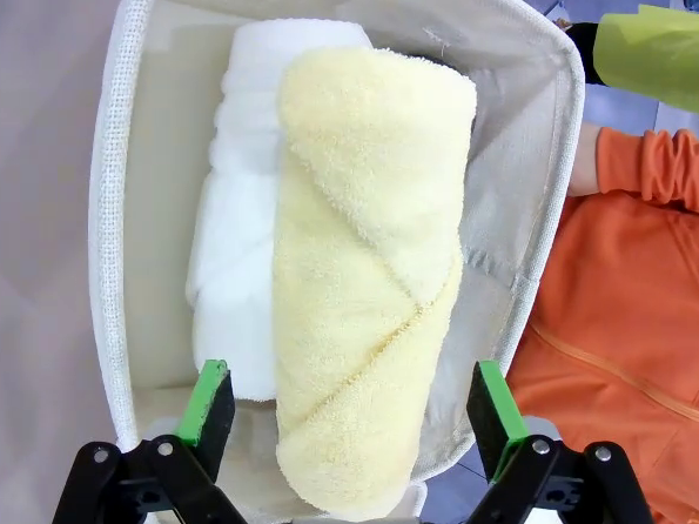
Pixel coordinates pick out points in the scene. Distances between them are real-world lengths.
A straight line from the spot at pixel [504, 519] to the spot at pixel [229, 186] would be 19cm long.
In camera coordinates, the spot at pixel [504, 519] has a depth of 7cm.
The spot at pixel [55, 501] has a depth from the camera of 26cm.
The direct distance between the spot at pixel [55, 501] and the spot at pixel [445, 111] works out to 40cm.
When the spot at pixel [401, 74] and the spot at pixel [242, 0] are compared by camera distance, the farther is the spot at pixel [242, 0].
